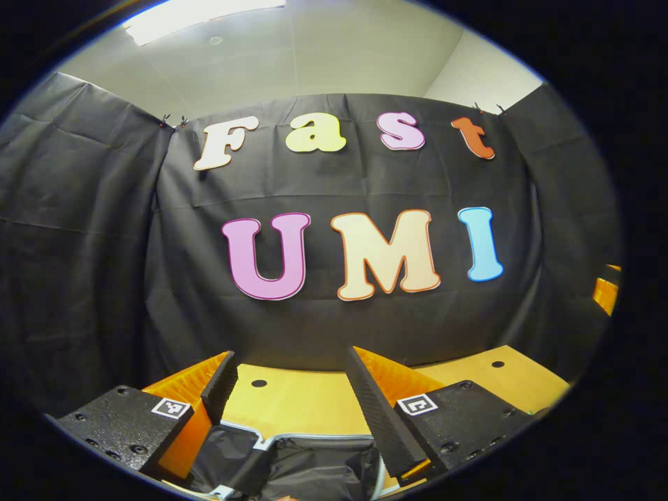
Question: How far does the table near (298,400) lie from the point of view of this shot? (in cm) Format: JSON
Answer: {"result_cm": 48.4}

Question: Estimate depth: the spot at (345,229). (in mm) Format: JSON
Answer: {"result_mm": 664}

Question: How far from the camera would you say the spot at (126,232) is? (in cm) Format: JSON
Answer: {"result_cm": 55.9}

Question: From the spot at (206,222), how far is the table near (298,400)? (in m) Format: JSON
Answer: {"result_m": 0.731}

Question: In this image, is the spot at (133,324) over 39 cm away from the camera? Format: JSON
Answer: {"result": true}

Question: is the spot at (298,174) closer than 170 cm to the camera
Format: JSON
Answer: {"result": true}

